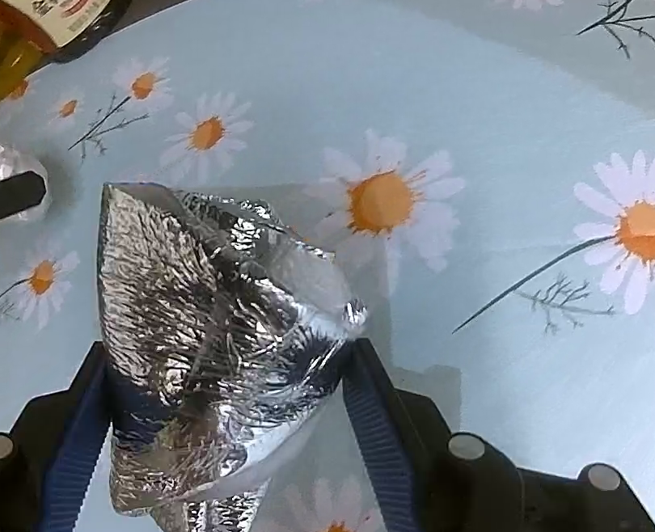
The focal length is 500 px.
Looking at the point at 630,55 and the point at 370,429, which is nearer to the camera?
the point at 370,429

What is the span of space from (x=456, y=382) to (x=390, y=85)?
12.8 centimetres

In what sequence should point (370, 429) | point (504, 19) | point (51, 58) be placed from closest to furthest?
point (370, 429), point (504, 19), point (51, 58)

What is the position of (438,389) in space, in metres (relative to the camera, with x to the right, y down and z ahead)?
(0.040, 0.043, 0.167)

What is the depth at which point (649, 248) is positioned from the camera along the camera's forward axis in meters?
0.151

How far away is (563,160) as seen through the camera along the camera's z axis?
17.2 centimetres

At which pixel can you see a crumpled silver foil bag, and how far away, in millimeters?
[217,318], 92 millimeters

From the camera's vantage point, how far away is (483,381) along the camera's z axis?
6.38 inches

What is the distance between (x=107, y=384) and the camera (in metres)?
0.098

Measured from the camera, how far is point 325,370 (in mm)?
102

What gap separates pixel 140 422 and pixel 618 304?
152mm

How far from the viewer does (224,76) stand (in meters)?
0.252

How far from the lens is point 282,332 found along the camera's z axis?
0.095 metres

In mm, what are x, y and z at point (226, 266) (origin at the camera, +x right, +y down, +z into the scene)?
(-18, 0, 90)

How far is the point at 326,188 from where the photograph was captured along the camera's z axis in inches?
8.16

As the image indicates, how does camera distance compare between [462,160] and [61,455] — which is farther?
[462,160]

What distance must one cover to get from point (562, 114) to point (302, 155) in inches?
4.50

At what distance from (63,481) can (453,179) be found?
0.165 m
